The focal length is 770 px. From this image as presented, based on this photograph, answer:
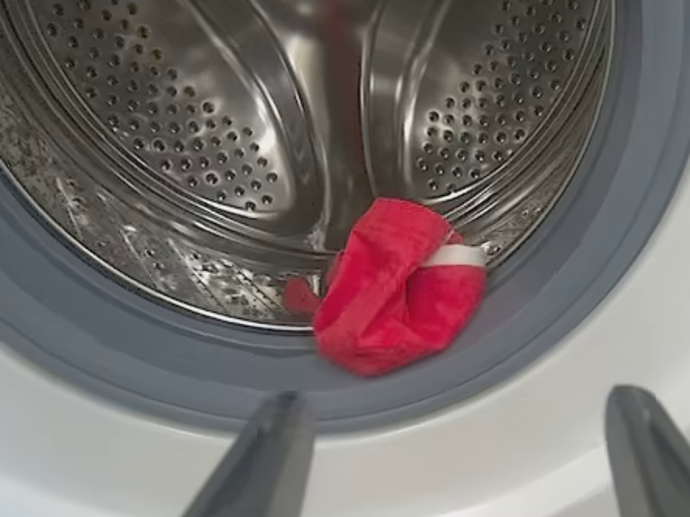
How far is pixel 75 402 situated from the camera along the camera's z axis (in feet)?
1.151

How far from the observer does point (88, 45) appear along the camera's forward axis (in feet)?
2.001

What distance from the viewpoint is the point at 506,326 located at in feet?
1.088

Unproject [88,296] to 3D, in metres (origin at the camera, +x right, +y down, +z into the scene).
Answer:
(-0.117, 0.018, 0.370)

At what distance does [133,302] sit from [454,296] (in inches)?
6.18

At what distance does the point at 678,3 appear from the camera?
0.260 meters

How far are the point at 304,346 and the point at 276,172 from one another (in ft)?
1.019

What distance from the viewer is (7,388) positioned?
34.6 cm

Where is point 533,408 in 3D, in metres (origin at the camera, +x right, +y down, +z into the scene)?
(0.090, 0.072, 0.354)

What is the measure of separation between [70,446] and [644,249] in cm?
27.1

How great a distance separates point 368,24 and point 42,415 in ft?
1.271

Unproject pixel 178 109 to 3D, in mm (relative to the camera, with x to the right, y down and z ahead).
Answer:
(-131, -118, 639)

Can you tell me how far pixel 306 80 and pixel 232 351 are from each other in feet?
1.044

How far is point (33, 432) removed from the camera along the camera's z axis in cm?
35.7

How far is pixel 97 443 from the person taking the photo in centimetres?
36.2

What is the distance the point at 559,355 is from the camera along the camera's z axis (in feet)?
1.115

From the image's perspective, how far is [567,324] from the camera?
32.9 cm

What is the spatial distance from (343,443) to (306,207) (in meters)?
0.340
